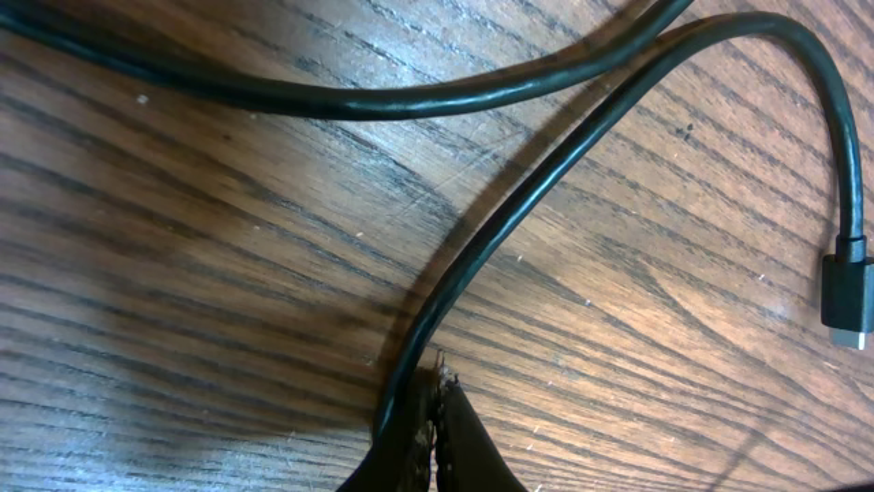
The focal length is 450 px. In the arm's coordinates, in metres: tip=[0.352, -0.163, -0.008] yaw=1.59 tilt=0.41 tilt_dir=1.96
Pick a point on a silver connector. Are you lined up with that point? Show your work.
Silver connector: at (848, 339)
Where the gripper would land: (429, 397)
Offset right in the picture ≈ 0.140 m
Offset up in the picture ≈ -0.010 m, after correcting for the viewing angle (in raw pixels, the point is above the landing spot)
Picture right, in the arm's axes = (cos(yaw), sin(yaw)) = (cos(1.59), sin(1.59)) = (-0.019, 1.000)
Picture up, in the arm's axes = (-sin(yaw), cos(yaw)) = (-1.000, -0.019)
Move = offset right × picture right + offset up × picture up = 0.140 × (-0.019, 1.000) + (-0.010) × (-1.000, -0.019) = (0.007, 0.140) m
Target = tip + move = (0.352, -0.163) + (0.007, 0.140) = (0.359, -0.023) m
Length of the move = √(0.007² + 0.140²) = 0.140 m
Lined up (within 0.02 m)? 0.140 ≥ 0.02, so no
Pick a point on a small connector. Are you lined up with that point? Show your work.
Small connector: at (848, 275)
Where the gripper would land: (429, 397)
Offset right in the picture ≈ 0.131 m
Offset up in the picture ≈ 0.013 m
Picture right, in the arm's axes = (cos(yaw), sin(yaw)) = (cos(1.59), sin(1.59)) = (-0.019, 1.000)
Picture up, in the arm's axes = (-sin(yaw), cos(yaw)) = (-1.000, -0.019)
Move = offset right × picture right + offset up × picture up = 0.131 × (-0.019, 1.000) + 0.013 × (-1.000, -0.019) = (-0.015, 0.131) m
Target = tip + move = (0.352, -0.163) + (-0.015, 0.131) = (0.337, -0.032) m
Length of the move = √((-0.015)² + 0.131²) = 0.132 m
Lined up (within 0.02 m)? 0.132 ≥ 0.02, so no
